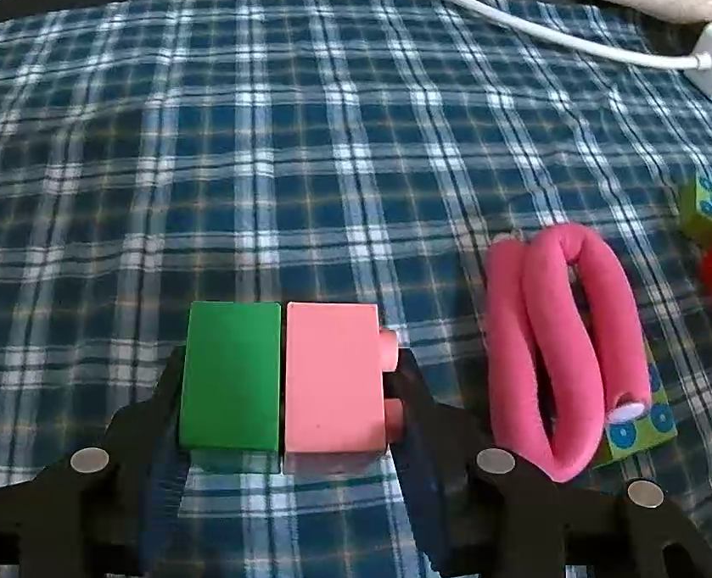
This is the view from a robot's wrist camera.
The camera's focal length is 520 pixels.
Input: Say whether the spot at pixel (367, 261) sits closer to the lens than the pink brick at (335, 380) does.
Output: No.
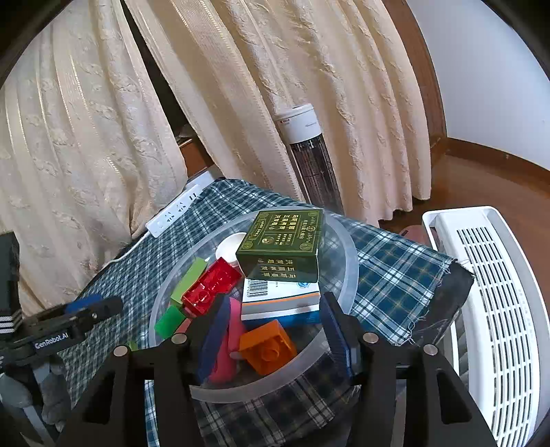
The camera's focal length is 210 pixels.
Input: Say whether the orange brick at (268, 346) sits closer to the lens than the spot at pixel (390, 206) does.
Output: Yes.
